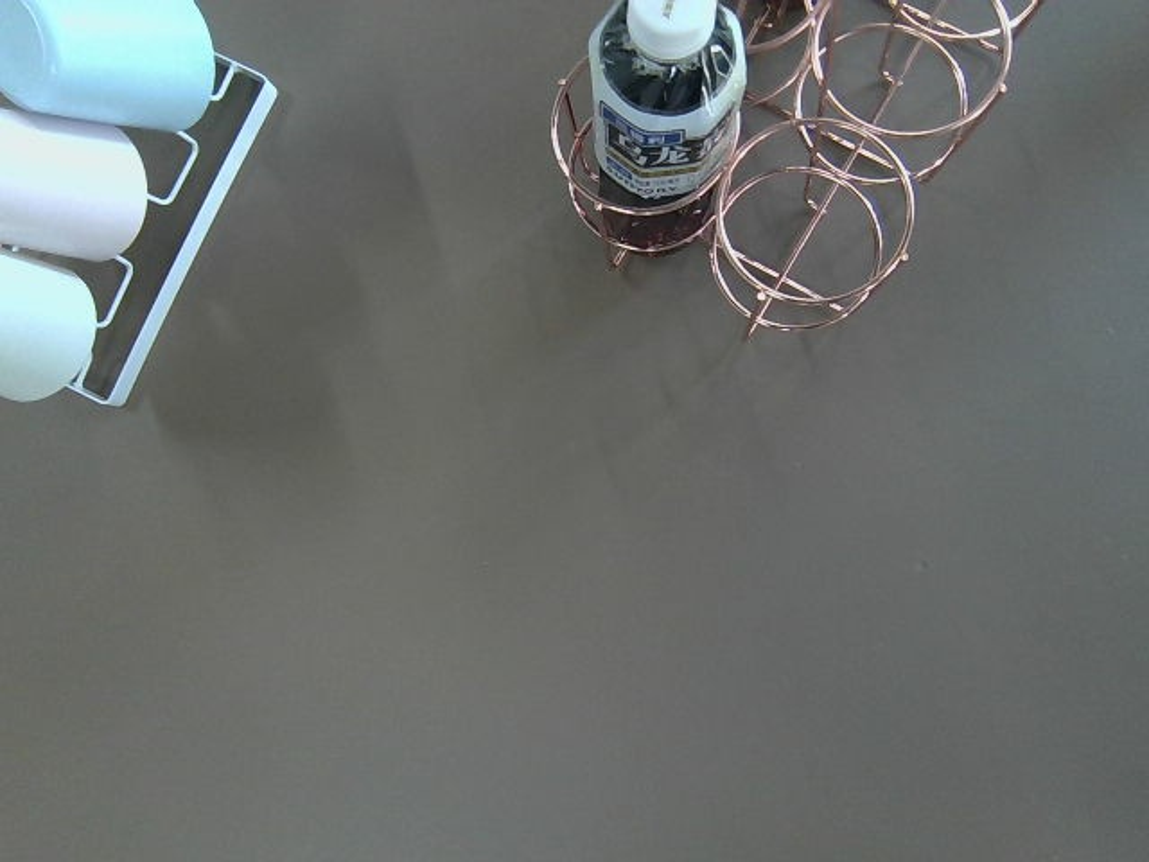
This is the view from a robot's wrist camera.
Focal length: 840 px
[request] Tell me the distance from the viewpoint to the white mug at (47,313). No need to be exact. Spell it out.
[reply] forty-one centimetres
